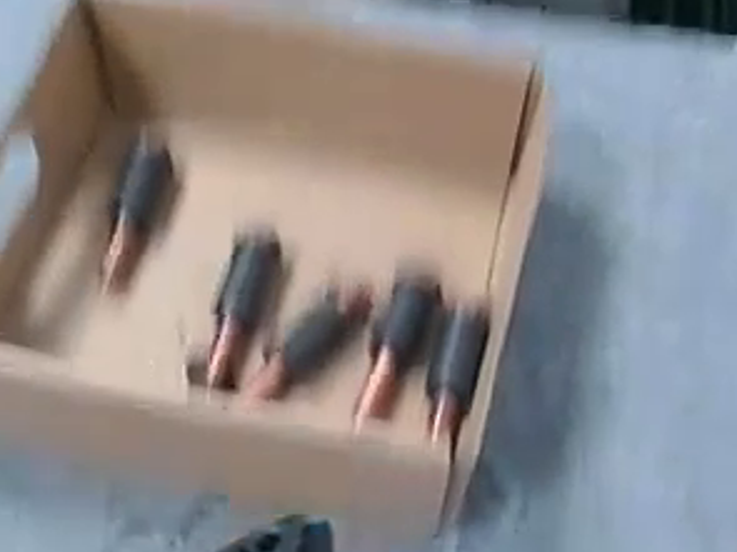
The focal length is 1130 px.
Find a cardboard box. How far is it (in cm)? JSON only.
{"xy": [383, 151], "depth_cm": 46.2}
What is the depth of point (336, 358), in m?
0.417
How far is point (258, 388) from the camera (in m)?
0.404
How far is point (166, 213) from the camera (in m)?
0.452
